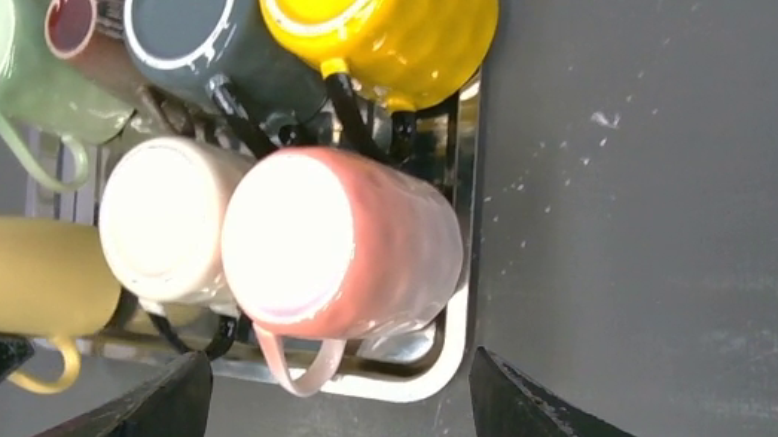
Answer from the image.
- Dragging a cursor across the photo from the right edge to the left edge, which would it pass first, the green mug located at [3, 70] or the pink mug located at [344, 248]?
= the pink mug
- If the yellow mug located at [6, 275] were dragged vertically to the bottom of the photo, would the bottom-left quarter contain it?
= yes
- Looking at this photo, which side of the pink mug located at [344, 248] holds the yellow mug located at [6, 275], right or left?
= left
